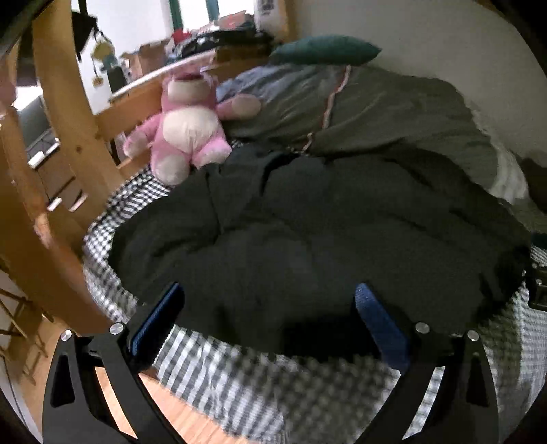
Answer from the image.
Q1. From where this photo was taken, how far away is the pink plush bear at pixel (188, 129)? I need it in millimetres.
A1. 364mm

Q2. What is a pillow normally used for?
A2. Resting your head on.

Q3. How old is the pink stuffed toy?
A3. Can't tell from the photo.

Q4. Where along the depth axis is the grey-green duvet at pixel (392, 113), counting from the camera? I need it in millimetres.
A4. 373mm

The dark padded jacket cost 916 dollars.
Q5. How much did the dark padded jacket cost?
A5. The dark padded jacket cost 916 dollars.

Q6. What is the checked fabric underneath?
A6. The large dark garment.

